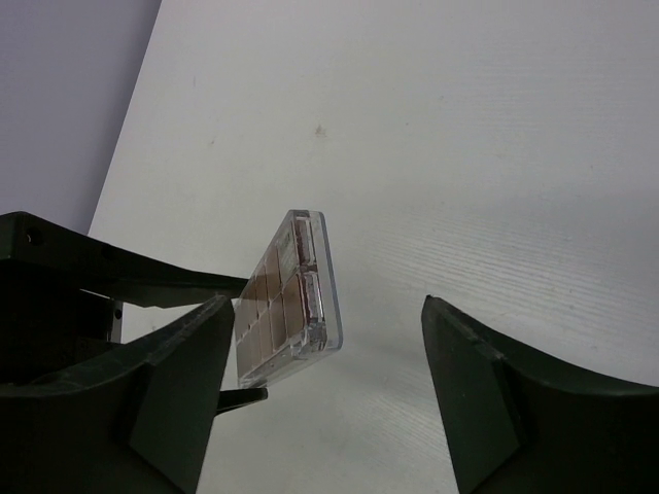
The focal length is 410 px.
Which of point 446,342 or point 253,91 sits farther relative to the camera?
point 253,91

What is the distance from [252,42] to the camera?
0.567 metres

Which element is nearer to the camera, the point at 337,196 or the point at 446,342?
the point at 446,342

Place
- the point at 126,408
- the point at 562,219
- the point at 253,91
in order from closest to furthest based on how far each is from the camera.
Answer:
the point at 126,408
the point at 562,219
the point at 253,91

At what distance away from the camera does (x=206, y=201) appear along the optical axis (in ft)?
1.820

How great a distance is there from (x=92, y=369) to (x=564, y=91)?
364 mm

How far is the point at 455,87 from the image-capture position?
1.219ft

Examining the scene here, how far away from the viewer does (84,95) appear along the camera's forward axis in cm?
71.7

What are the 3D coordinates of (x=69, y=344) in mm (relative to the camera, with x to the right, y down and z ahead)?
(-119, 46, 186)

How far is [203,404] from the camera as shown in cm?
11.5

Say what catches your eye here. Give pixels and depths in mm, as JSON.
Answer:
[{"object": "palette", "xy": [280, 304], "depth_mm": 159}]

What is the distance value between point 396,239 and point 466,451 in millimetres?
284

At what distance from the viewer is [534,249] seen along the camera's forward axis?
0.307 m

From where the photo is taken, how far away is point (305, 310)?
0.451 ft

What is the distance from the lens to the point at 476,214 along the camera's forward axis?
33.8 centimetres

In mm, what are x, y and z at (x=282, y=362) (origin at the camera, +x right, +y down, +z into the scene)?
(-18, 48, 165)

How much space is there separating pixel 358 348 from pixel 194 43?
567 millimetres

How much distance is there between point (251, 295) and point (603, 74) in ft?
1.009
